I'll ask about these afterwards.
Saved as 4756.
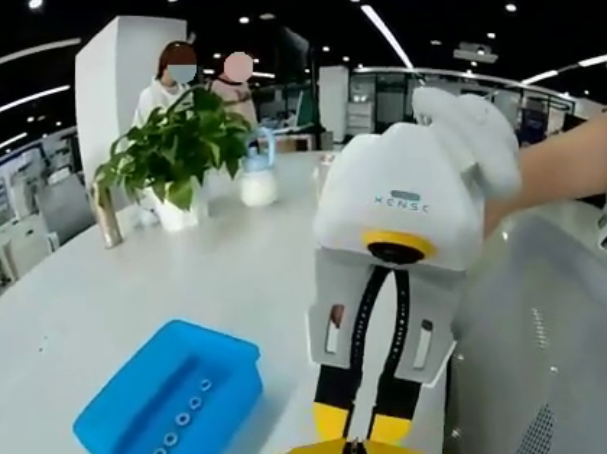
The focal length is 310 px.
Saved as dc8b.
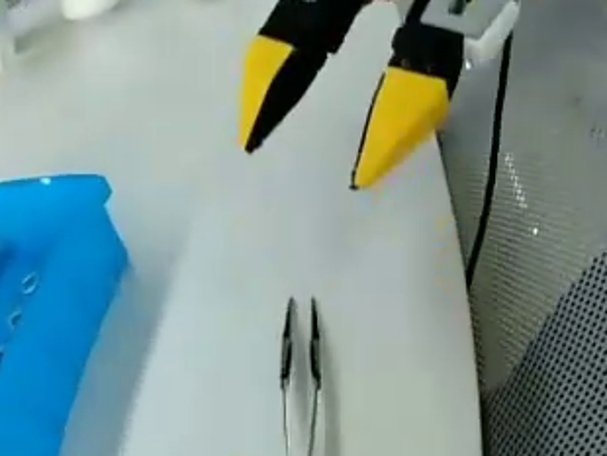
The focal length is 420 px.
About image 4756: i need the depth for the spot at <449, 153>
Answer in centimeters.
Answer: 10.5
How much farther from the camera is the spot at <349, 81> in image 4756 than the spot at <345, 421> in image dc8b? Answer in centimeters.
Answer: 529.0
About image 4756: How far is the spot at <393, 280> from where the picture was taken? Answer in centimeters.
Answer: 41.8
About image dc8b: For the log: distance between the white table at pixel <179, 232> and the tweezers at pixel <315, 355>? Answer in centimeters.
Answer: 10.7
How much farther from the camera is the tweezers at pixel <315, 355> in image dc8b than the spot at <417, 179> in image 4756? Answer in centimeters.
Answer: 6.8
